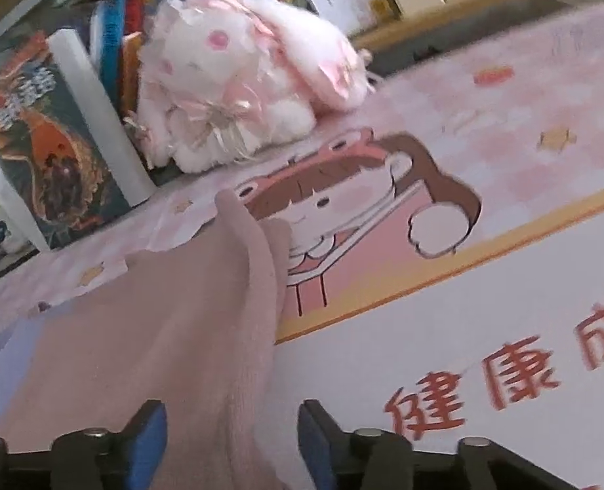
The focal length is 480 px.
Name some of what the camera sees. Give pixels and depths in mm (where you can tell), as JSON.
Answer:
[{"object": "desk", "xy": [540, 265], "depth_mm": 190}, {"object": "pink garment", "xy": [180, 336]}, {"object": "plush toy", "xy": [244, 73], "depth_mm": 415}]

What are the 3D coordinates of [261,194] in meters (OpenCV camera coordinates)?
(-0.031, -0.040, 0.385)

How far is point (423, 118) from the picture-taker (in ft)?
1.180

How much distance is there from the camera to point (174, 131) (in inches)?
18.77

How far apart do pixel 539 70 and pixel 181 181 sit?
37.4 cm

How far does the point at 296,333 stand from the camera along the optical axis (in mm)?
230

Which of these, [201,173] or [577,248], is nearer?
[577,248]

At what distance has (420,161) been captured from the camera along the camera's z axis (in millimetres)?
309

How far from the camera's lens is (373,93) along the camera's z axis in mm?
456

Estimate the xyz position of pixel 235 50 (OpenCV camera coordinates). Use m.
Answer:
(-0.053, -0.172, 0.405)

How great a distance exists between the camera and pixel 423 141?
0.329 meters

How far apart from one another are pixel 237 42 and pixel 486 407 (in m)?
0.361

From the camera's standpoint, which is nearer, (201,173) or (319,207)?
(319,207)

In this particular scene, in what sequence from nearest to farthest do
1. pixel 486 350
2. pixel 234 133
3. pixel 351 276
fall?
pixel 486 350, pixel 351 276, pixel 234 133

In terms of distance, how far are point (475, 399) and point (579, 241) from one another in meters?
0.088

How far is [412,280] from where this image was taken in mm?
222

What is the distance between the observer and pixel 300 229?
1.015ft

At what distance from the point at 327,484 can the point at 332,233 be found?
0.206 metres
